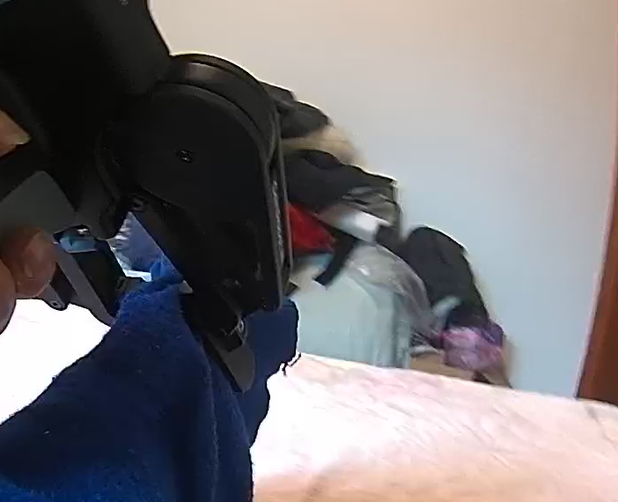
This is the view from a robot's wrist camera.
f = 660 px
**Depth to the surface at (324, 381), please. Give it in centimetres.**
72.4

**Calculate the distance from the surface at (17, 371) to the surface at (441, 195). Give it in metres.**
2.111

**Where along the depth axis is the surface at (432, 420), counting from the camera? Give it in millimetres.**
639

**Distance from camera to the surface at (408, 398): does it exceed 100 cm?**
no

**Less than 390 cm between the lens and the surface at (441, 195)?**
yes

